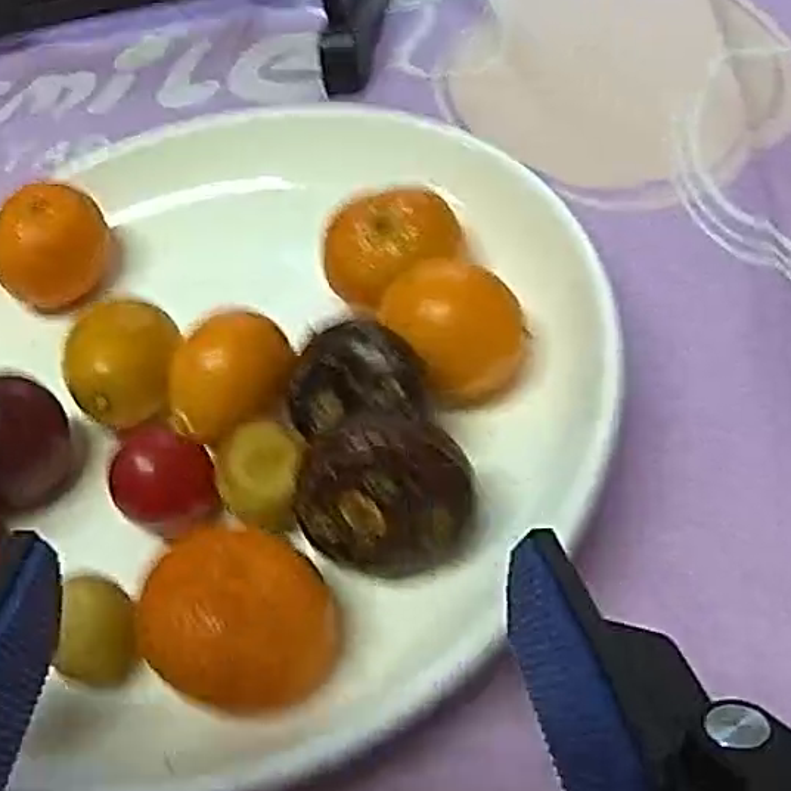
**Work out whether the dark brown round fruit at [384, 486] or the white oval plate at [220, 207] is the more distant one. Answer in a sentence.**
It's the white oval plate.

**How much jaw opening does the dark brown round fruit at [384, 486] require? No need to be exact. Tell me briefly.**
About 0.04 m across.

